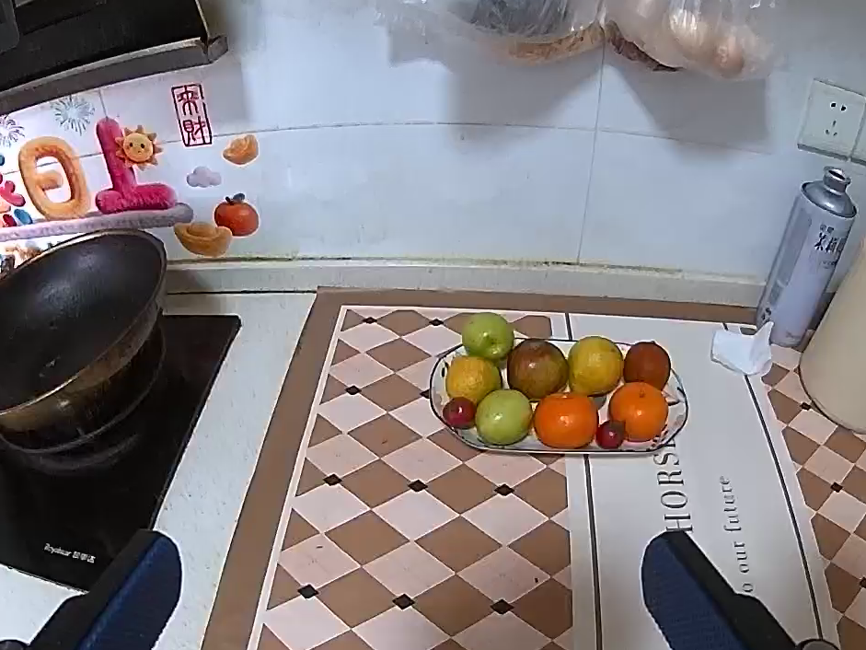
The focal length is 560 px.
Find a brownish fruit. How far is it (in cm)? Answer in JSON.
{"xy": [535, 369], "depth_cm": 55.8}
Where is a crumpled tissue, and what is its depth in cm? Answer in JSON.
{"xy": [742, 351], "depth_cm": 62.7}
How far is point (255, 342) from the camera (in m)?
0.692
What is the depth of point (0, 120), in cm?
58.7
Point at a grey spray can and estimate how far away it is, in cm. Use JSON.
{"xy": [809, 259], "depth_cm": 55.4}
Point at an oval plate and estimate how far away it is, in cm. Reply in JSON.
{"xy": [677, 408], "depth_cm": 55.4}
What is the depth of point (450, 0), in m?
0.376
